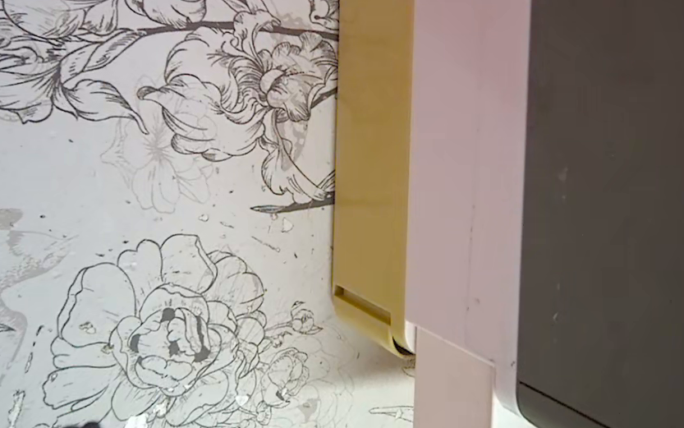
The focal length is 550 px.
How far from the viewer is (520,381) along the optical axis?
0.207 metres

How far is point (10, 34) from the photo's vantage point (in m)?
0.240

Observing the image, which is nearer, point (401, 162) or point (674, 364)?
point (674, 364)

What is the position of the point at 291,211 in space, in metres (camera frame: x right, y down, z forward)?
(-0.028, -0.003, 0.317)

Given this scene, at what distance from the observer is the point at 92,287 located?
0.894 ft

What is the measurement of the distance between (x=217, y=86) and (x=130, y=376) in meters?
0.141

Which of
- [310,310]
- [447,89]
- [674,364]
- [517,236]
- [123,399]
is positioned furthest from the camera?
[310,310]

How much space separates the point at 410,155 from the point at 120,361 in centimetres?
16.9

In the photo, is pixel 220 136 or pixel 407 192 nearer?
pixel 407 192

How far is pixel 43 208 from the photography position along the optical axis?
25.8 centimetres

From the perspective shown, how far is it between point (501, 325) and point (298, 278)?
141 millimetres

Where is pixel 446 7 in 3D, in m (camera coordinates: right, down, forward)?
(0.046, -0.085, 0.232)

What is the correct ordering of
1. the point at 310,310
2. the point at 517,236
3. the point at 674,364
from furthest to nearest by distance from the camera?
the point at 310,310
the point at 517,236
the point at 674,364

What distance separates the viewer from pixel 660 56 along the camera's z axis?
0.152m

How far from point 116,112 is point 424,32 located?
0.491ft

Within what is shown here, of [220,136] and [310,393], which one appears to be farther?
[310,393]

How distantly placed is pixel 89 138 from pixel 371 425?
23.2 cm

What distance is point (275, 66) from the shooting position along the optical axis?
0.982 ft

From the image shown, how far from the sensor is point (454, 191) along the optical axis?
233 mm

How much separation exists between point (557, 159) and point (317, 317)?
0.188 m

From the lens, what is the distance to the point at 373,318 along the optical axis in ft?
0.968

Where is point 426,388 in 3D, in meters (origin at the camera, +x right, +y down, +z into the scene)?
(0.039, 0.073, 0.263)

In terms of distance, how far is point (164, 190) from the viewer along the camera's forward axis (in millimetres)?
282
